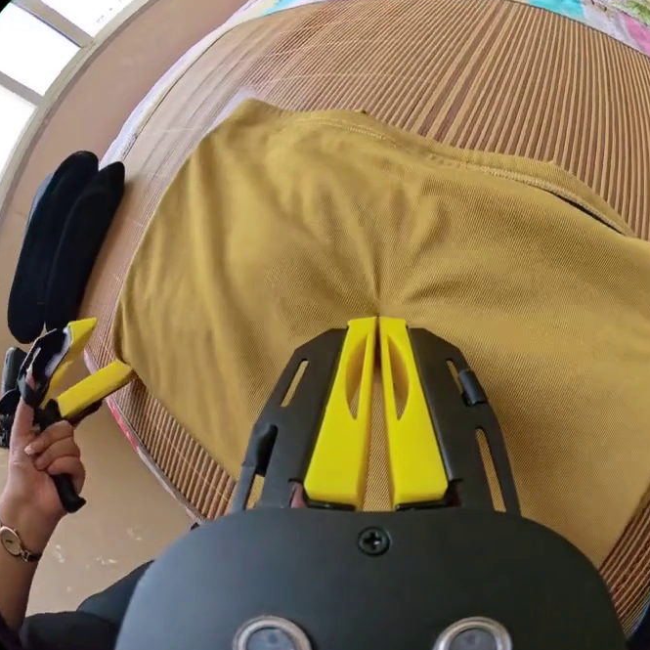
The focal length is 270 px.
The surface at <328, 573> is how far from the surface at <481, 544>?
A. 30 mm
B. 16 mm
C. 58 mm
A
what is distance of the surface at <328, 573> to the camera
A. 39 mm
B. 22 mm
A
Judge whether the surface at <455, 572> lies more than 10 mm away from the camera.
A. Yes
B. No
A
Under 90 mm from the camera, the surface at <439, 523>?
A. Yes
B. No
A
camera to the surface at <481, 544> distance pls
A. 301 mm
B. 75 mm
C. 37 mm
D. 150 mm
C
